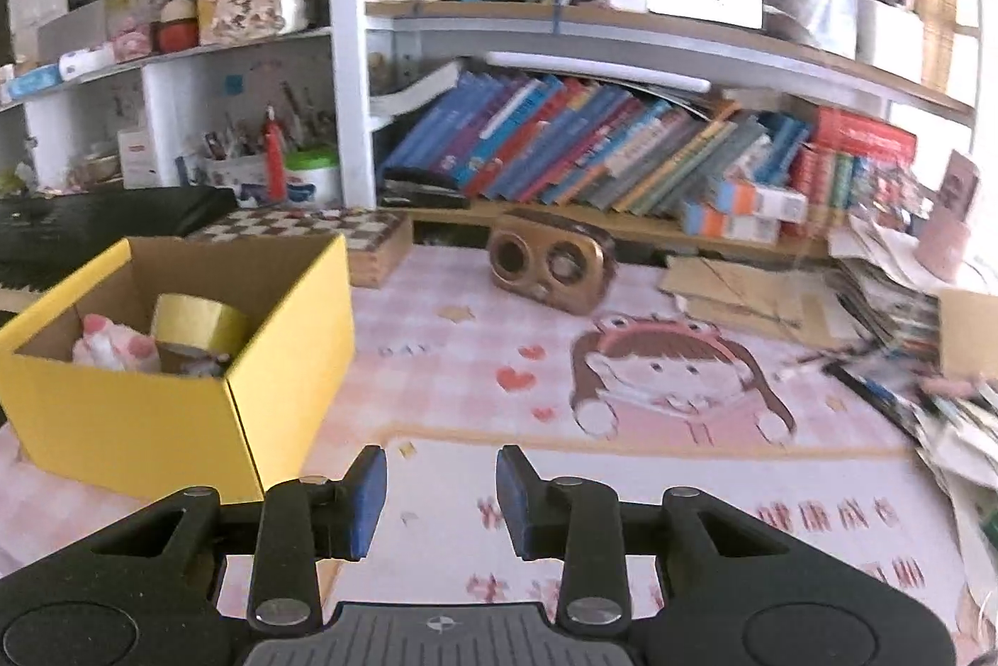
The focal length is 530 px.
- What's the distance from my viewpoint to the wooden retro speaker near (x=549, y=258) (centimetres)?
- 53.5 centimetres
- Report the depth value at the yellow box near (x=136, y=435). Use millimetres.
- 283 millimetres
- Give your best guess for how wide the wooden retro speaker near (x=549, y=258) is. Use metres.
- 0.091 metres
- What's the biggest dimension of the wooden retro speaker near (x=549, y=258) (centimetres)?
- 13.9 centimetres
